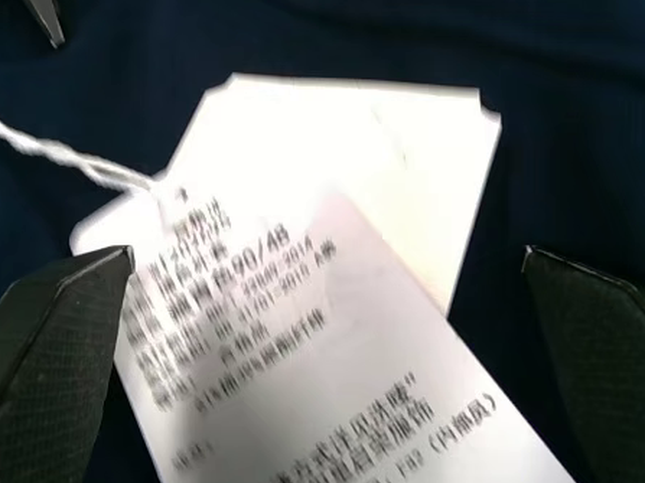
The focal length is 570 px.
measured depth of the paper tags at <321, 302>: 4 inches
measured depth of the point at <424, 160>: 4 inches
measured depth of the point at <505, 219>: 4 inches
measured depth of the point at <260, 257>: 4 inches
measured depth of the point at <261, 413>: 4 inches
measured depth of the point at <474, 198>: 4 inches
